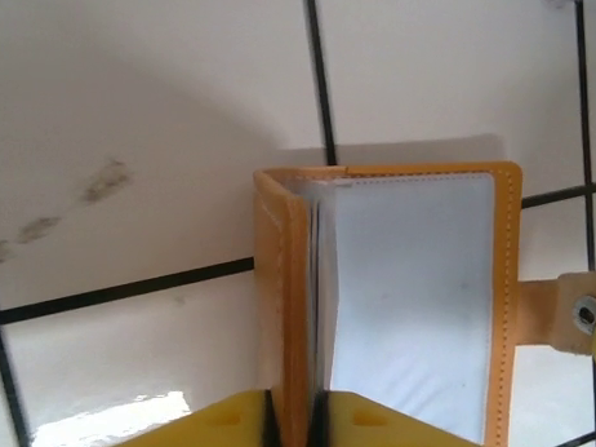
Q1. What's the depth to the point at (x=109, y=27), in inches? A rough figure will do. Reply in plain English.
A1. Measured from the camera, the point at (x=109, y=27) is 5 inches away.

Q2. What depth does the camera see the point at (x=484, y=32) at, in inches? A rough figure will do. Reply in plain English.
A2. The estimated depth of the point at (x=484, y=32) from the camera is 7 inches.

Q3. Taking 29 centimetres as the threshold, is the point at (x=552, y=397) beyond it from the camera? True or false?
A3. false

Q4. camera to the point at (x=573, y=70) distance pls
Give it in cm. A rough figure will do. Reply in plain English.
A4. Measured from the camera, the point at (x=573, y=70) is 18 centimetres away.

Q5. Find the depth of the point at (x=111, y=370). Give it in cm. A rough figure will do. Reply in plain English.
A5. The estimated depth of the point at (x=111, y=370) from the camera is 14 centimetres.

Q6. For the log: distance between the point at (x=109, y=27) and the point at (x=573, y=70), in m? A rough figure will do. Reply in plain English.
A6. The point at (x=573, y=70) lies at a distance from the point at (x=109, y=27) of about 0.15 metres.

